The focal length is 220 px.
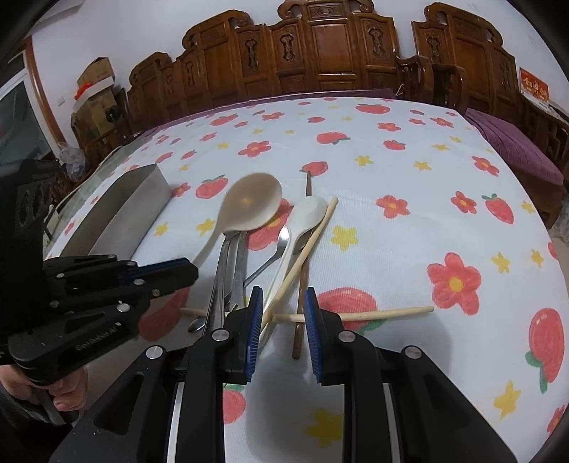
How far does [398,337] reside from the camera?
0.404 ft

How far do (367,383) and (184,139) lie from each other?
0.62 m

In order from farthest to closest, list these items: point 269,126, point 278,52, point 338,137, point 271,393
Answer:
point 278,52 → point 269,126 → point 338,137 → point 271,393

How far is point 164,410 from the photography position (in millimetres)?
45

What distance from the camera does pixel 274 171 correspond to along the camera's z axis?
0.28m

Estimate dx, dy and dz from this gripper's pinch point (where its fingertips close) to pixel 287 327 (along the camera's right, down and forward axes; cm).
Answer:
(0.2, 2.5, 1.6)

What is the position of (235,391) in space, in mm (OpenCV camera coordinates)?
(-32, 102, 121)

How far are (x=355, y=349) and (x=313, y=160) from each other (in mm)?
257

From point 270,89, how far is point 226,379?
1335 millimetres

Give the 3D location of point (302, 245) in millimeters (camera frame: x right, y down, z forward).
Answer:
(16, 5, 186)

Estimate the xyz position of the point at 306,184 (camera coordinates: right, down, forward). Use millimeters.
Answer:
(26, -64, 246)

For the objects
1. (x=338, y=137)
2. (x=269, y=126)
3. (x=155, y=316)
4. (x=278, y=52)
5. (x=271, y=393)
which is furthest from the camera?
(x=278, y=52)

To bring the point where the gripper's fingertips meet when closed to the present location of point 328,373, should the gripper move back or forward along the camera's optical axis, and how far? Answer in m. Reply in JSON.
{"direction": "back", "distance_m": 0.065}

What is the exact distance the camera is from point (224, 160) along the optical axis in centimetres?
33.7

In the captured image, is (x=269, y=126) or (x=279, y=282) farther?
(x=269, y=126)

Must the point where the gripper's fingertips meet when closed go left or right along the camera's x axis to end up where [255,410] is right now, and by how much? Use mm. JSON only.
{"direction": "left", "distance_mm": 19}

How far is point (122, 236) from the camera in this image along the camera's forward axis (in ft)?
0.71

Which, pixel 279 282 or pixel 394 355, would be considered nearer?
pixel 394 355

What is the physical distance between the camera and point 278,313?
0.15m

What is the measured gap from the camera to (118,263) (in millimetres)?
131

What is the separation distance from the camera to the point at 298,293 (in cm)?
16.2

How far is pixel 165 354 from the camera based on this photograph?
6.2 cm

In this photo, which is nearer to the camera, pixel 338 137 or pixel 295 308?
pixel 295 308

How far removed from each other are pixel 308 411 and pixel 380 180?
234 millimetres

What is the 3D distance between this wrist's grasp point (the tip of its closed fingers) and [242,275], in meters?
0.07

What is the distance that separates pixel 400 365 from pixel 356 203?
0.570ft

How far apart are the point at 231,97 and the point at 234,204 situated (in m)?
1.30
